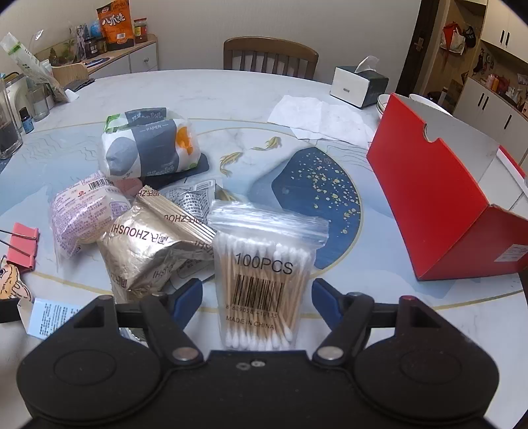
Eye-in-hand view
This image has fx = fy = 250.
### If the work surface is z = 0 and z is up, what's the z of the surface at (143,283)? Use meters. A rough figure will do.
It's 0.03 m up.

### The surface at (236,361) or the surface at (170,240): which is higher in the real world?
It's the surface at (236,361).

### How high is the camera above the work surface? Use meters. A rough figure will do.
The camera is at 0.17 m.

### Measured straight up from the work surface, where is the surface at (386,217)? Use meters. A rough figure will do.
It's 0.00 m up.

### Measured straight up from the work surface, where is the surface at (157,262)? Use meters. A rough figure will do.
Its height is 0.04 m.

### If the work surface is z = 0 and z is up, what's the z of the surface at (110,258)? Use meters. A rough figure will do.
Its height is 0.04 m.

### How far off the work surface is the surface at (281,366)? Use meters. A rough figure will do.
It's 0.11 m up.

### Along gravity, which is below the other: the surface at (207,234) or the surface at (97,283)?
The surface at (97,283) is lower.

